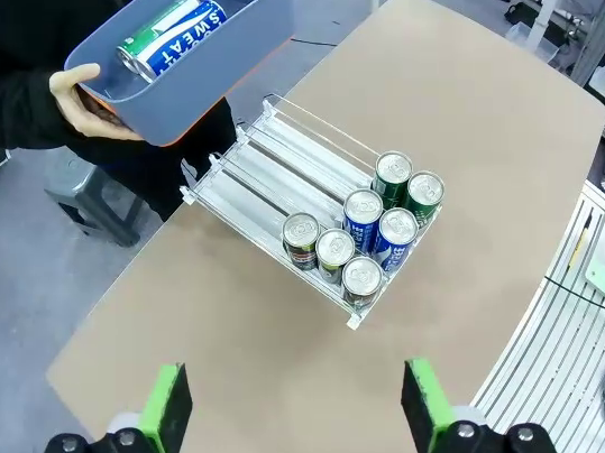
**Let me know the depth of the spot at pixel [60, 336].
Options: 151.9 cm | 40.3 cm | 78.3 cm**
151.9 cm

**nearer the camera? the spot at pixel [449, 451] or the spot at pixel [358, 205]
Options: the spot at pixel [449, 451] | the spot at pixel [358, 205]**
the spot at pixel [449, 451]

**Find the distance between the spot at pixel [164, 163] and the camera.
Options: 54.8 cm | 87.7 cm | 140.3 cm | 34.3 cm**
87.7 cm

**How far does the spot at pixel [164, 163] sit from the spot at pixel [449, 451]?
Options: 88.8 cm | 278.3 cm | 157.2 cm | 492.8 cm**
88.8 cm

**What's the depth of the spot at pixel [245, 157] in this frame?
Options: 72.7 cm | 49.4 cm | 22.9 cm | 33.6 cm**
72.7 cm

